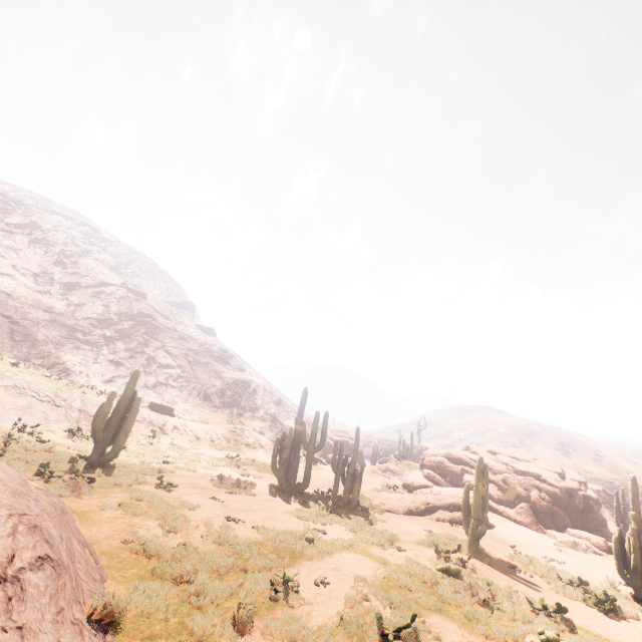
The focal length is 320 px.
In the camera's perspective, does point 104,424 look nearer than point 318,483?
Yes

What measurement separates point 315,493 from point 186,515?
9.96m

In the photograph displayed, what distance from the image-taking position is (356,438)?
16.6 meters

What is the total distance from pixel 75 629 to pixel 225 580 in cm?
346

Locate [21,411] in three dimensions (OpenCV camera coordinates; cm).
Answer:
(-1522, 461, 1631)

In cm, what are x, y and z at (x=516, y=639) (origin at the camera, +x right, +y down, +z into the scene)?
(403, 658, 664)

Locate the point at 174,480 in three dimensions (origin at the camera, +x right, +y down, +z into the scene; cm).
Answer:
(-644, 701, 1406)

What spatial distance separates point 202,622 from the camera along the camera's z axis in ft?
17.2

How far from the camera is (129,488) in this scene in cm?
1116

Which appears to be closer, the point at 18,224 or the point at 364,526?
the point at 364,526

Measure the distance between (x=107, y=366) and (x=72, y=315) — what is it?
41.1 feet

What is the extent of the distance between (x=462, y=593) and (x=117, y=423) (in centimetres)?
1395

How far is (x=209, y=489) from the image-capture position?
1413 cm

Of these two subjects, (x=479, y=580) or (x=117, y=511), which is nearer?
(x=117, y=511)

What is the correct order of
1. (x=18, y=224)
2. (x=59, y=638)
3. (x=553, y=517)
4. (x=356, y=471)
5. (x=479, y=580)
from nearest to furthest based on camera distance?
(x=59, y=638), (x=479, y=580), (x=356, y=471), (x=553, y=517), (x=18, y=224)

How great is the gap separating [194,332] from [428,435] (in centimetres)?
5836

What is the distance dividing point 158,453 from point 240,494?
8383mm

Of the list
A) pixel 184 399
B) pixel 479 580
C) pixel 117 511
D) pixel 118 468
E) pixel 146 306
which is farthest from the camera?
pixel 146 306

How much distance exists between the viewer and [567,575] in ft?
38.1

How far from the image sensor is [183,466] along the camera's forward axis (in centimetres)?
1759

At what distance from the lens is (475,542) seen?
12.0 metres

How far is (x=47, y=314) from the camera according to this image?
42281mm

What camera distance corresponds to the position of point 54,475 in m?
9.94
